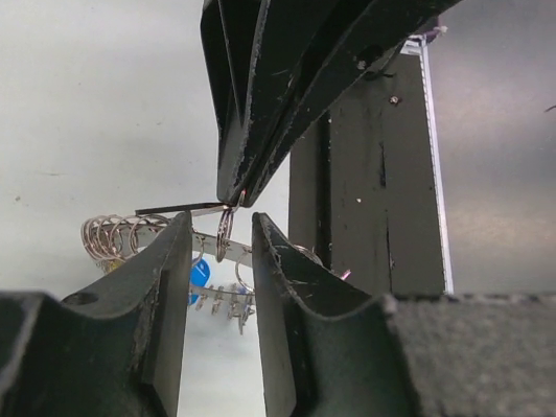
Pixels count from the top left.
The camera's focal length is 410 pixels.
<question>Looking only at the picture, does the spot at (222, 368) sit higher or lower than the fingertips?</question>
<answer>lower</answer>
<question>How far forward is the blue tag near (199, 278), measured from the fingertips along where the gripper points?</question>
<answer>approximately 0.075 metres</answer>
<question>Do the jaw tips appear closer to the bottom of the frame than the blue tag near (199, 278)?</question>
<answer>no</answer>
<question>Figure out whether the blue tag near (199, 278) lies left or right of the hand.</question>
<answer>left</answer>
